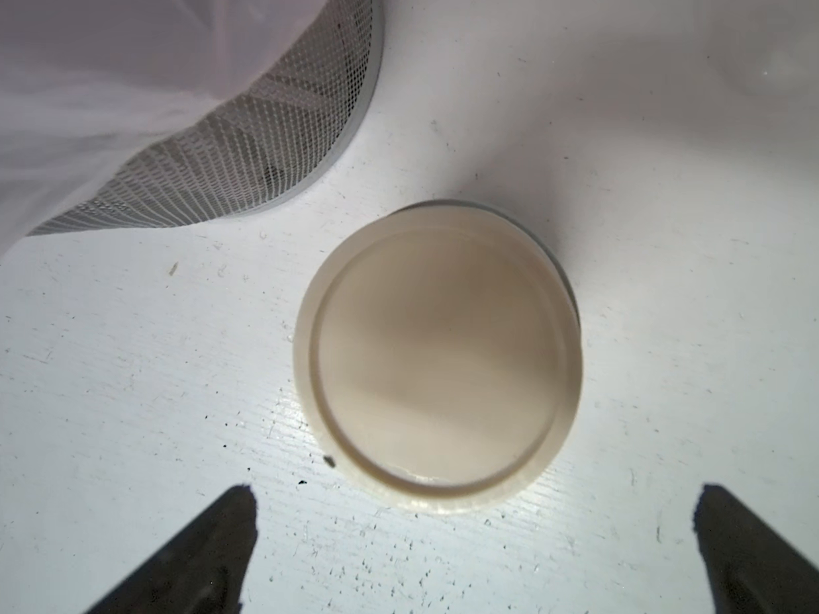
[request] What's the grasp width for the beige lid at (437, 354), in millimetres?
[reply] Close to 79 millimetres.
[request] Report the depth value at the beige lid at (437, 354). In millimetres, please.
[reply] It's roughly 122 millimetres from the lens.
